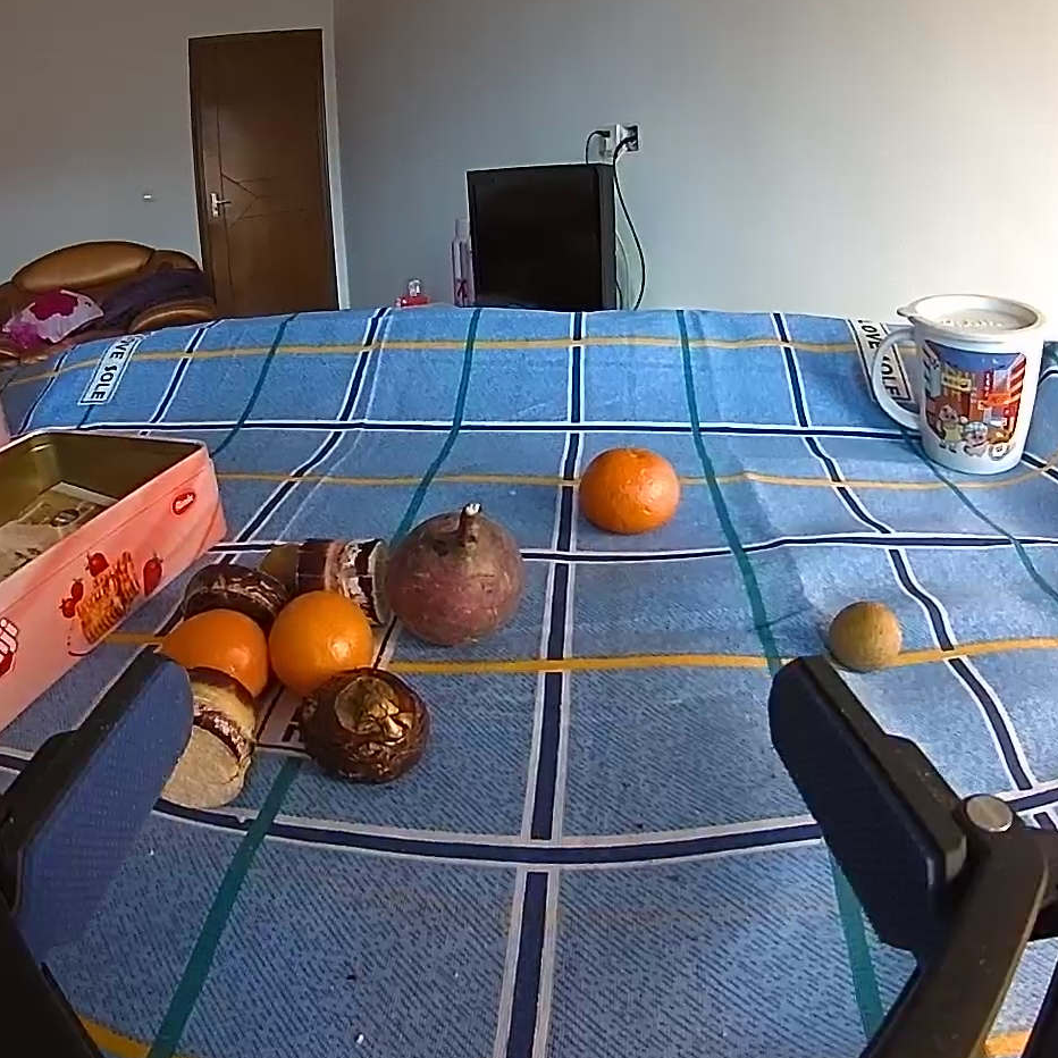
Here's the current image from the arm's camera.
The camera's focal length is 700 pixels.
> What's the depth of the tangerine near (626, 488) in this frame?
12.3 inches
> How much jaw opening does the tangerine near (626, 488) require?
1.9 inches
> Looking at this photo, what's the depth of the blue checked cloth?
5.4 inches
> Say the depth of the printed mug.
12.7 inches
